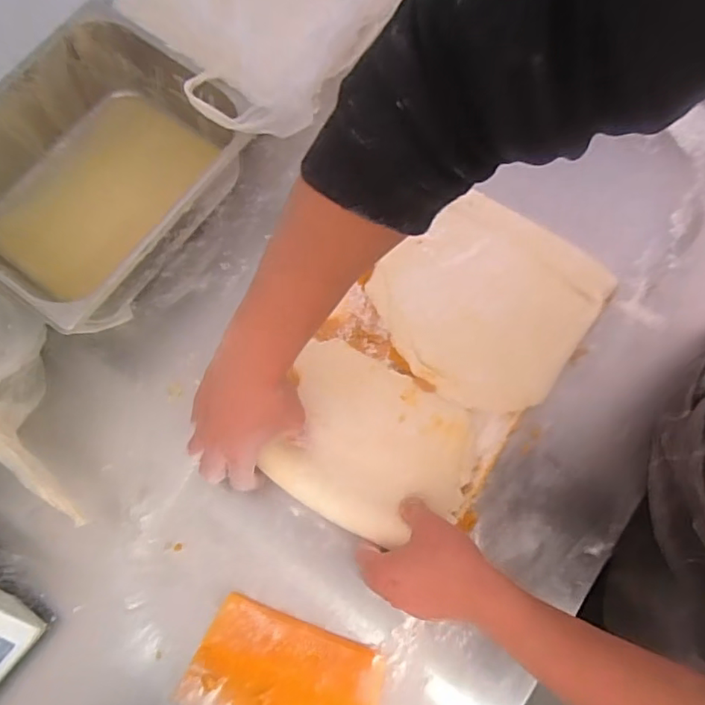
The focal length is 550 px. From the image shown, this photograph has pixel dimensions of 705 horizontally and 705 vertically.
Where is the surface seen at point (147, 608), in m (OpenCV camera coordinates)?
(-0.210, 0.262, 0.542)

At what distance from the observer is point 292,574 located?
55.8 centimetres

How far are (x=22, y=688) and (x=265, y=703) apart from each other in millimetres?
246

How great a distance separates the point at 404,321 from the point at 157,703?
0.462 meters

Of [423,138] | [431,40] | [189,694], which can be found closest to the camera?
[431,40]

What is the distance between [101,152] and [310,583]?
582 millimetres

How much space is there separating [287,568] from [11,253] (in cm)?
49.7

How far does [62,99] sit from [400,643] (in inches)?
29.06

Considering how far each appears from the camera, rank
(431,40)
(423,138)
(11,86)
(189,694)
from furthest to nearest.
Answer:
(11,86)
(189,694)
(423,138)
(431,40)

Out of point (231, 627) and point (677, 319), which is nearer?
point (231, 627)

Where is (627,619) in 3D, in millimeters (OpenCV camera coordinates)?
(323, 315, 651)

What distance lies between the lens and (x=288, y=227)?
379mm

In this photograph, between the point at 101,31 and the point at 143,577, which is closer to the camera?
the point at 143,577

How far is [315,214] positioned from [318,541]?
35.0 centimetres

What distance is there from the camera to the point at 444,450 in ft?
1.900

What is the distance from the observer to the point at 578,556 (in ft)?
1.868

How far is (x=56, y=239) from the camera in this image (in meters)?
0.666

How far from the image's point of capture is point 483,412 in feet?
1.948

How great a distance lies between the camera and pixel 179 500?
1.883ft

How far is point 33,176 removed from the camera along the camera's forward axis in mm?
688

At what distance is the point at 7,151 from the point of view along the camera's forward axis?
0.654 m

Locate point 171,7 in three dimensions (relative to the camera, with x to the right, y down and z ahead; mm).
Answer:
(-210, -398, 653)

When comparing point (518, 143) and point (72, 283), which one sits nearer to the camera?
point (518, 143)
